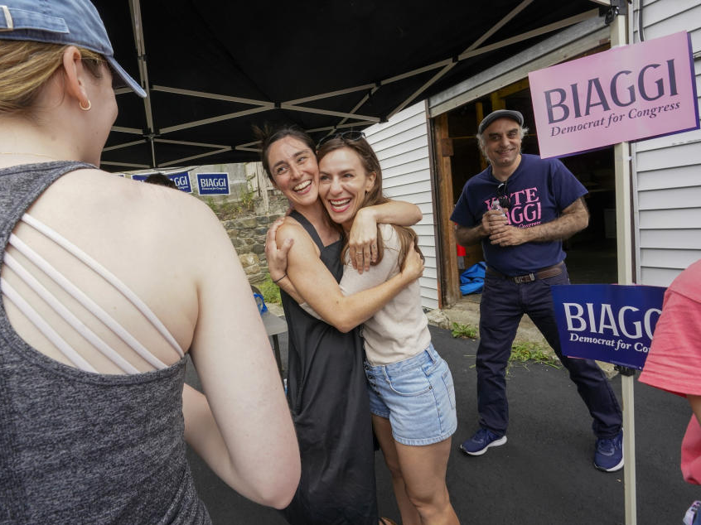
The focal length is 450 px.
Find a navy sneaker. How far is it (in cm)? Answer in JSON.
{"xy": [482, 442], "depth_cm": 226.5}
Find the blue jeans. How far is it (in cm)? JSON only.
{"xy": [498, 352], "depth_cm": 224.9}
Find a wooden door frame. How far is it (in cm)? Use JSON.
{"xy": [444, 209], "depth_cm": 418.4}
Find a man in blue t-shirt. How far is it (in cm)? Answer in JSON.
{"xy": [524, 276], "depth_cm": 220.9}
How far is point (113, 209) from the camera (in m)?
0.759
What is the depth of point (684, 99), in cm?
140.9
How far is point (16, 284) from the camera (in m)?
0.717
